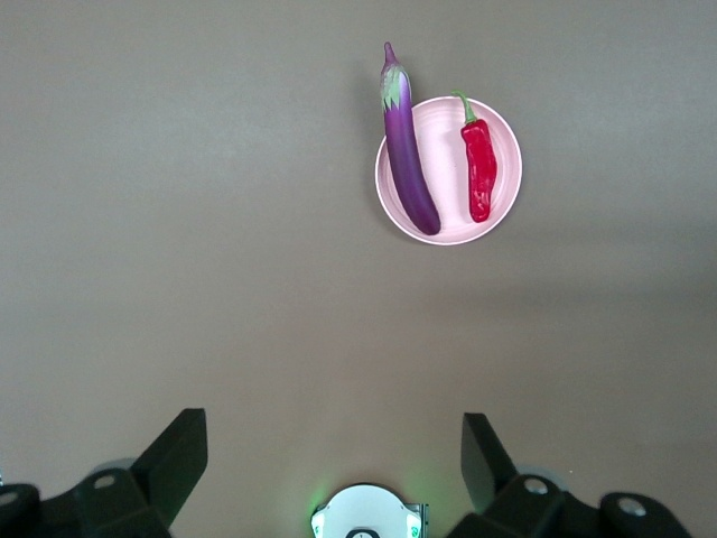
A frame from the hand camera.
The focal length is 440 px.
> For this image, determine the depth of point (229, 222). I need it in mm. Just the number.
646
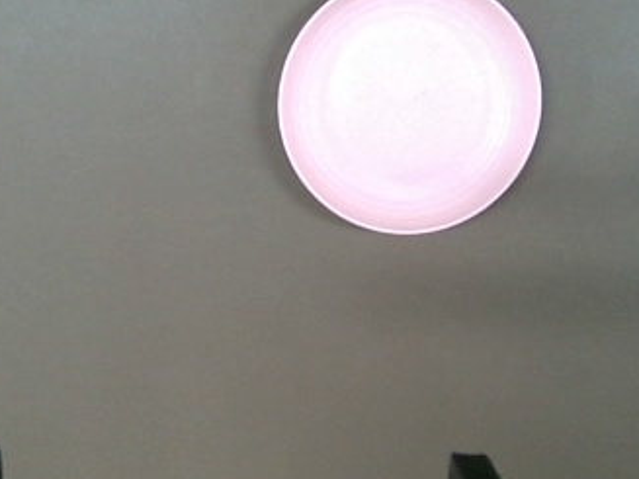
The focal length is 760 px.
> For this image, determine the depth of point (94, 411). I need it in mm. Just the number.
653
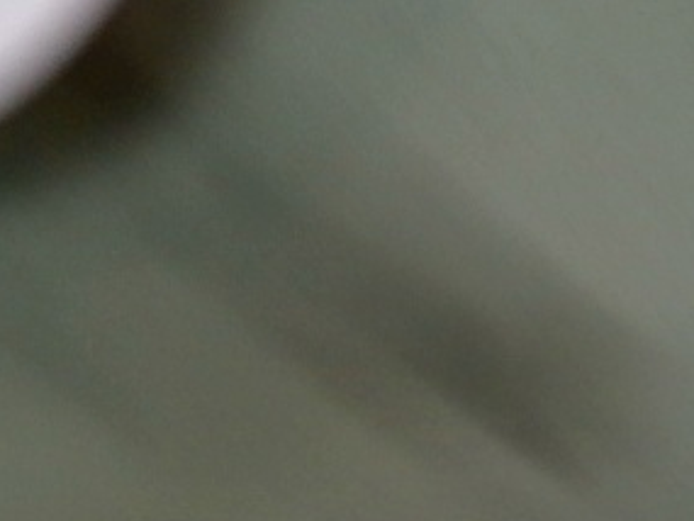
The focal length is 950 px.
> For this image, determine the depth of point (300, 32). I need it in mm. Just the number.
205
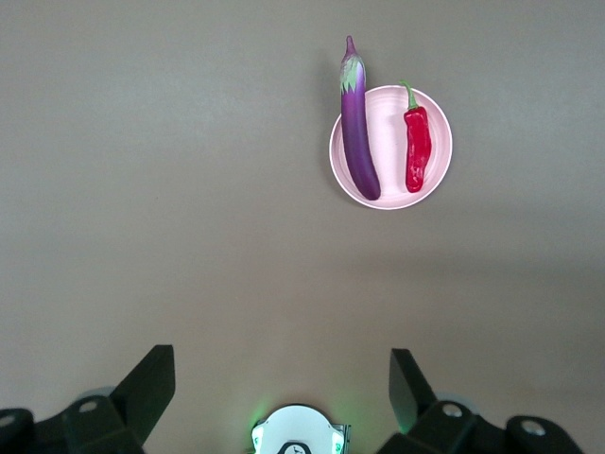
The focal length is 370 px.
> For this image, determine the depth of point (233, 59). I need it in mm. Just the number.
601
